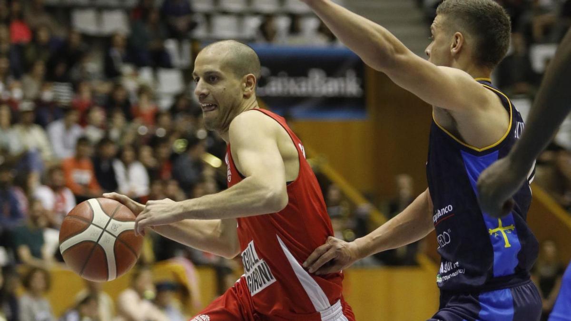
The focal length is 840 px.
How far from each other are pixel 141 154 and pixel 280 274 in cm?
846

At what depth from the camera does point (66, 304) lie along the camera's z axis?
9539mm

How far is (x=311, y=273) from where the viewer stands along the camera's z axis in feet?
13.7

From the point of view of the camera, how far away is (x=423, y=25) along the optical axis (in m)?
18.0

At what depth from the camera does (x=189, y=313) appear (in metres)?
9.04

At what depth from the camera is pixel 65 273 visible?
31.4 feet

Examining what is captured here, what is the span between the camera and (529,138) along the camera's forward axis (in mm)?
2252

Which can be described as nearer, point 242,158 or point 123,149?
point 242,158

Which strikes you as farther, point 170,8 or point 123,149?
point 170,8

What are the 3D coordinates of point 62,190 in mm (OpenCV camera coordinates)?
(-2934, 401, 10992)

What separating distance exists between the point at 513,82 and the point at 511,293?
11.8m

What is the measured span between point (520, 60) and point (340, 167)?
4.30 m

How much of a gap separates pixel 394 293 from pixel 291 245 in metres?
7.99

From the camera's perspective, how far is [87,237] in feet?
14.8

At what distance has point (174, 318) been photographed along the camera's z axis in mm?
8859

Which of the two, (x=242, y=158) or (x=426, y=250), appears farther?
(x=426, y=250)

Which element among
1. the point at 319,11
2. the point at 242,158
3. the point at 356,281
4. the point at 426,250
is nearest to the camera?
the point at 319,11

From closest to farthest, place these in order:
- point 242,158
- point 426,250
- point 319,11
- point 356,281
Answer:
point 319,11 → point 242,158 → point 356,281 → point 426,250

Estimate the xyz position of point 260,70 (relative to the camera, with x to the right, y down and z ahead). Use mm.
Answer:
(-138, -488, 4535)

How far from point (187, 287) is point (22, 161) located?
3.52 metres

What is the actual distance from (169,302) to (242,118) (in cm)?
525

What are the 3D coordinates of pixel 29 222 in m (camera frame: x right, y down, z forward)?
(-3.06, 0.74, 9.97)

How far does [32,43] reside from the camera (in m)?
13.7
